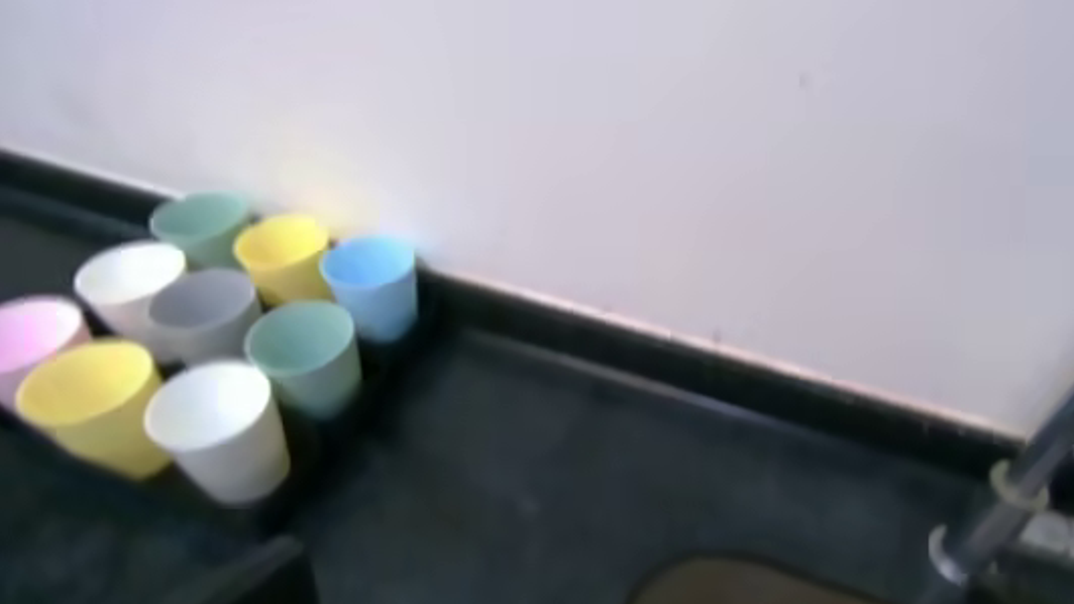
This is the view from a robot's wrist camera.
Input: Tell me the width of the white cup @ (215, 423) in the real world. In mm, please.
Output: about 100 mm
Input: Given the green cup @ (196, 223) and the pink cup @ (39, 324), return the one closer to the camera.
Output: the pink cup
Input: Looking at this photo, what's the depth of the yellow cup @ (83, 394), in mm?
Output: about 474 mm
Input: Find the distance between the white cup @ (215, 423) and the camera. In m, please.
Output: about 0.45 m
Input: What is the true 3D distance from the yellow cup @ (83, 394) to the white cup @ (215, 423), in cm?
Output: about 11 cm
